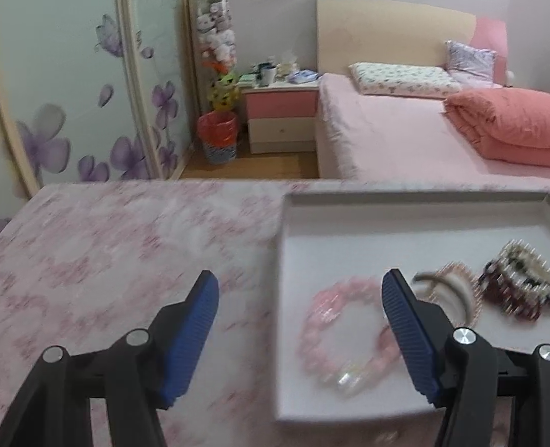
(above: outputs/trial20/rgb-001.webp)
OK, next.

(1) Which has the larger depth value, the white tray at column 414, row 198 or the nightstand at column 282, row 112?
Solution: the nightstand
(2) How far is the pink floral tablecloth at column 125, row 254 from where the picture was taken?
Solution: roughly 11.3 in
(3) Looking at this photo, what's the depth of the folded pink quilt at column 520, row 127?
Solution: roughly 33.9 in
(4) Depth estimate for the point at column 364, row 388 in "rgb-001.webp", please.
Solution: roughly 6.9 in
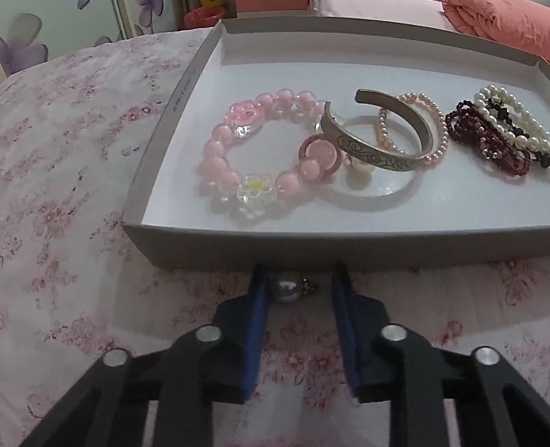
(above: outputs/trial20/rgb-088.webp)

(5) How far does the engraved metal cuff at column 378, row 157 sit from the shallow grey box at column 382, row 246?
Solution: roughly 2.1 in
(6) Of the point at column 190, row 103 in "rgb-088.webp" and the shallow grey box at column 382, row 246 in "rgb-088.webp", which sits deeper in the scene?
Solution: the point at column 190, row 103 in "rgb-088.webp"
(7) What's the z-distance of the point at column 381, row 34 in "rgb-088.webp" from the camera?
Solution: roughly 8.6 in
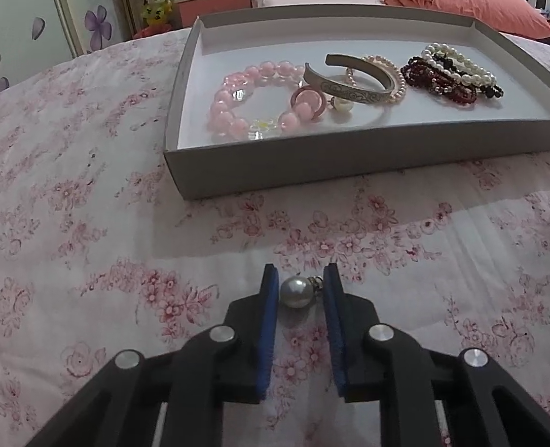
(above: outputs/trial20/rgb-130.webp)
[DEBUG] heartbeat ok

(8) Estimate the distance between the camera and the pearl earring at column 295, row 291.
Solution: roughly 4.7 in
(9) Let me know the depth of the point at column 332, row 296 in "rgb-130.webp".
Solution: roughly 3.8 in
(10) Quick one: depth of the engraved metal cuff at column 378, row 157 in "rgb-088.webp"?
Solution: roughly 5.5 in
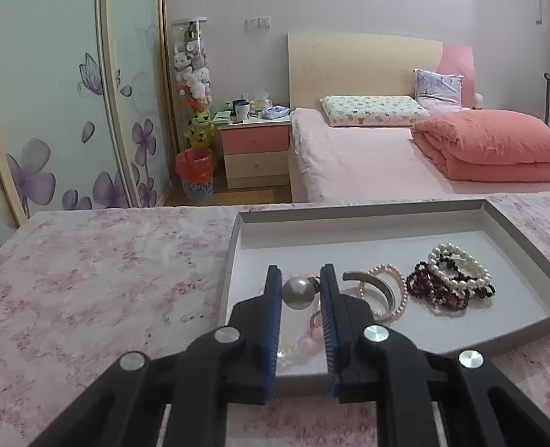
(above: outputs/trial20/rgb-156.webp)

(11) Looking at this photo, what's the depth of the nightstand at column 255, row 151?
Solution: roughly 77.5 in
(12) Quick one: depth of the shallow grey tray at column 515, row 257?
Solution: roughly 11.1 in
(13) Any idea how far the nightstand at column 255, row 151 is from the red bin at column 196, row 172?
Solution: roughly 15.7 in
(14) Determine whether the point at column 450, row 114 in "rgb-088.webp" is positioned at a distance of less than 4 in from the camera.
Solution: no
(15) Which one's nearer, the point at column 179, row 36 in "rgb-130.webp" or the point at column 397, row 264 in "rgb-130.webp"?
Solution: the point at column 397, row 264 in "rgb-130.webp"
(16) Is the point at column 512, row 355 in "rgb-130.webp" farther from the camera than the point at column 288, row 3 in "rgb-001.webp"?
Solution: no
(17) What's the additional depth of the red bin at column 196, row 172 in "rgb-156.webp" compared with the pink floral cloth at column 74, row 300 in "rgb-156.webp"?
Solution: roughly 64.2 in
